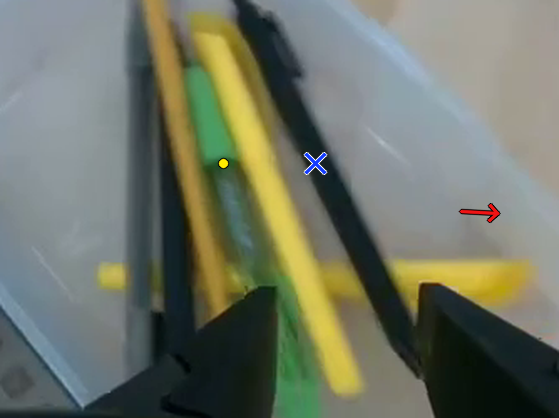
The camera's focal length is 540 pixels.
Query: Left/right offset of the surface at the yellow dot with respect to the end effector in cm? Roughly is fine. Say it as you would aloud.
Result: left four centimetres
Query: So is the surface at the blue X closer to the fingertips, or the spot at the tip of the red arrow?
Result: the surface at the blue X
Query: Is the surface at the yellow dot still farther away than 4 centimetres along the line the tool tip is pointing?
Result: yes
